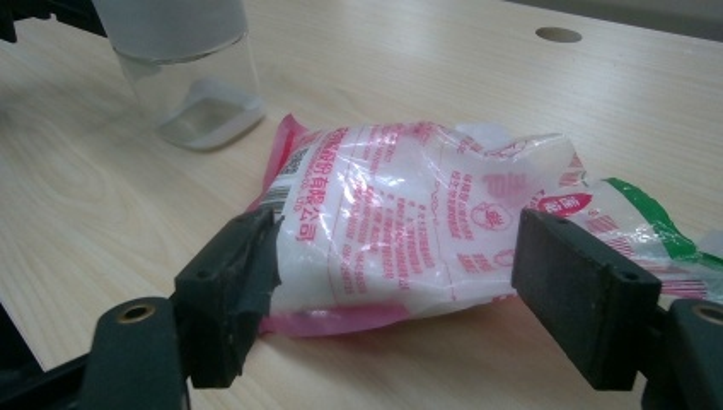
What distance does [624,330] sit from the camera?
6.8 cm

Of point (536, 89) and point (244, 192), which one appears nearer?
point (244, 192)

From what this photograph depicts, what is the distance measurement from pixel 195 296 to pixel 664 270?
149 mm

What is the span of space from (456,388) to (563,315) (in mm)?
84

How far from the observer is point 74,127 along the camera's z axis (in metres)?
0.290

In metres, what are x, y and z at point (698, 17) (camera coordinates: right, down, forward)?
(1.127, -0.623, 1.235)

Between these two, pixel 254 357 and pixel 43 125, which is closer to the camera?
pixel 254 357

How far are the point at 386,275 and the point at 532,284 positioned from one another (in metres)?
0.051

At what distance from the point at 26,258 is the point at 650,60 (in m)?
0.527

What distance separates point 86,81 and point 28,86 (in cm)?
4.9

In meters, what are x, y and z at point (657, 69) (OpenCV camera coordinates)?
(0.285, -0.130, 0.354)

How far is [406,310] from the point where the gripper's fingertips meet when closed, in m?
0.037

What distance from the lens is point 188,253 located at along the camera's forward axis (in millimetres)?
199

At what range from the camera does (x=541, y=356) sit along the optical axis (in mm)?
157

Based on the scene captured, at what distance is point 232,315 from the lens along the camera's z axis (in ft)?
0.229

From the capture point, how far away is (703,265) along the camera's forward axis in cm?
12.8

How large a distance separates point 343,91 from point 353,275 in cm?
23.0

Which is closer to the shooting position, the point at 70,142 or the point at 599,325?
the point at 599,325

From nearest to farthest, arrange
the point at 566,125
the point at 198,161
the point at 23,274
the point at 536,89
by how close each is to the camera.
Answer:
1. the point at 23,274
2. the point at 198,161
3. the point at 566,125
4. the point at 536,89

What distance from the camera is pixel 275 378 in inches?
5.99

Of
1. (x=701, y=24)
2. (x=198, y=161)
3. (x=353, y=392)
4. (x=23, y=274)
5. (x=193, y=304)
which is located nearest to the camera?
(x=193, y=304)

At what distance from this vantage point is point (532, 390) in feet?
0.485

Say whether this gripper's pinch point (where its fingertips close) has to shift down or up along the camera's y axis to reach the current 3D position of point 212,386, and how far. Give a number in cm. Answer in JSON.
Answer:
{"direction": "down", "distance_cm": 2.8}

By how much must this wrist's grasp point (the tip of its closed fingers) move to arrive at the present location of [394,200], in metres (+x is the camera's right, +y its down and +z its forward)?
(0.006, -0.008, 0.046)

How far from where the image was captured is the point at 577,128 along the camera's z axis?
281 mm

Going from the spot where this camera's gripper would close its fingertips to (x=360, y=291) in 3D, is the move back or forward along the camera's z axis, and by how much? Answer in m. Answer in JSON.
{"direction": "forward", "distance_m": 0.021}

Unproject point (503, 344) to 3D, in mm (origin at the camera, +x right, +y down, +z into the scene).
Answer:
(63, 61, 161)
